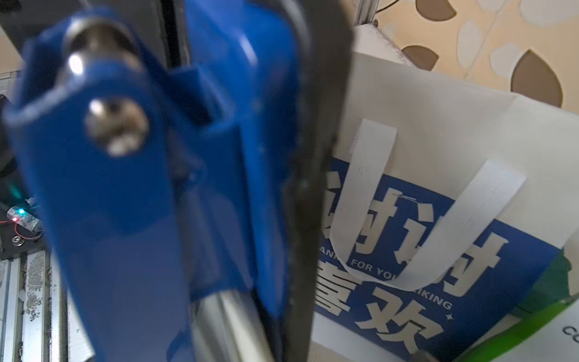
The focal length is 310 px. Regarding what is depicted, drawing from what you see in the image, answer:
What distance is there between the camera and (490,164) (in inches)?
8.88

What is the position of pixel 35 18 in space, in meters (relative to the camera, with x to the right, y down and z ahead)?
(-0.088, -0.052, 0.100)

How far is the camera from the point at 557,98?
20.89 inches

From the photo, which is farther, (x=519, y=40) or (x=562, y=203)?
(x=519, y=40)

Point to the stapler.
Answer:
(136, 214)

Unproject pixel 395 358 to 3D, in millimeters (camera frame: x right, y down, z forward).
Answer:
(118, 189, 362)

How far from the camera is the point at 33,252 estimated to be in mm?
379

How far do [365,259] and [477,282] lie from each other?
0.086 metres

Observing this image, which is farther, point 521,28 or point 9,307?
point 521,28

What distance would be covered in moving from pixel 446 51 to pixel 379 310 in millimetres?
546

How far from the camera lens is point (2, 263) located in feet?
1.199

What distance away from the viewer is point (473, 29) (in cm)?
62.2

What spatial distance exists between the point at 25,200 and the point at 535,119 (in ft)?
1.792

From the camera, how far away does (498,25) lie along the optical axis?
22.95 inches

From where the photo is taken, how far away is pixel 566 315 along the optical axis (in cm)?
20.9

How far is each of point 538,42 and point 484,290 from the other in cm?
44.9

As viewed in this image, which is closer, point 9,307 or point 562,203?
point 562,203

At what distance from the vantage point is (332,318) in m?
0.377
